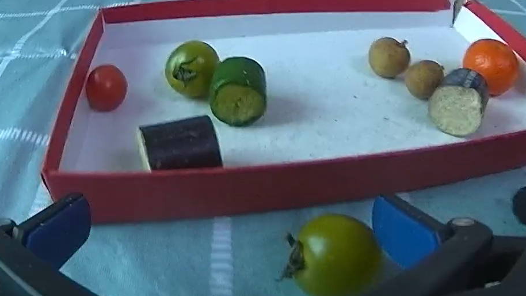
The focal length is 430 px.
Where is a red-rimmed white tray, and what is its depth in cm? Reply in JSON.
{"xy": [342, 131], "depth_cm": 24.4}
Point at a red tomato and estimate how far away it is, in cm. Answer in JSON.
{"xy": [105, 87], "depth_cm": 25.6}
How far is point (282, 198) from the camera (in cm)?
18.8
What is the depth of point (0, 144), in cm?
23.4
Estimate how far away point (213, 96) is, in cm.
23.9
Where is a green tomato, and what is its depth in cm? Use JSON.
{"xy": [335, 259], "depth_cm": 14.3}
